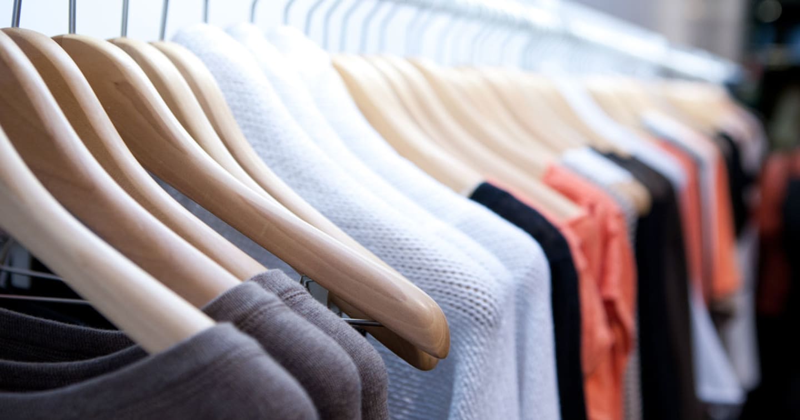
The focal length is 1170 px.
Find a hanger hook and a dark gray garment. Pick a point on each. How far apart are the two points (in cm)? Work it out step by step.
Hanger hook: at (414, 26), depth ≈ 166.8 cm
Dark gray garment: at (341, 335), depth ≈ 69.6 cm
Gap across the image ≈ 34.1 cm
Depth gap = 166.8 − 69.6 = 97.2 cm
Straight-line distance = √(gap across the image² + depth gap²) = √(34.1² + 97.2²) = 103.0 cm
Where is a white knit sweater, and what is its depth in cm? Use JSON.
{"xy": [436, 205], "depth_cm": 91.7}
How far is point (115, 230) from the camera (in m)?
0.662
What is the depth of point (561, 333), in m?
0.970
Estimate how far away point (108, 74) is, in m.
0.777
